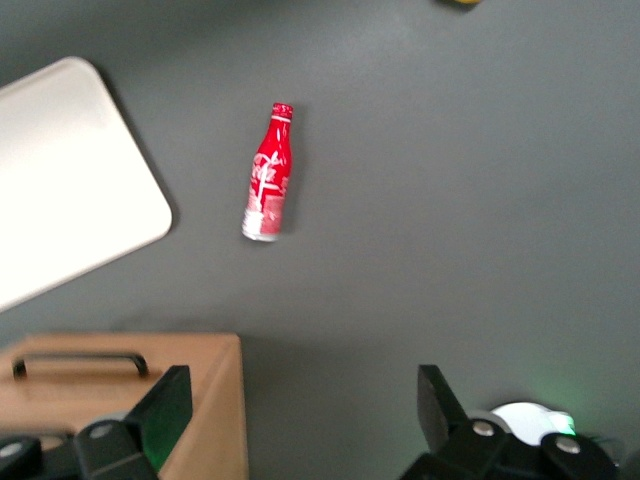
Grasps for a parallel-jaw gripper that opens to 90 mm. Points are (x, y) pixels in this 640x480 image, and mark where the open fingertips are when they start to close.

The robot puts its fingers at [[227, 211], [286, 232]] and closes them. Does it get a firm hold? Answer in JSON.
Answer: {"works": false, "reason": "off_balance"}

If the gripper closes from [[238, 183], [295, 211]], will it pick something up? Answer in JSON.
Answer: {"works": true}

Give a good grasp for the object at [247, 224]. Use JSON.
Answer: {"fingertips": [[246, 167], [296, 178]]}

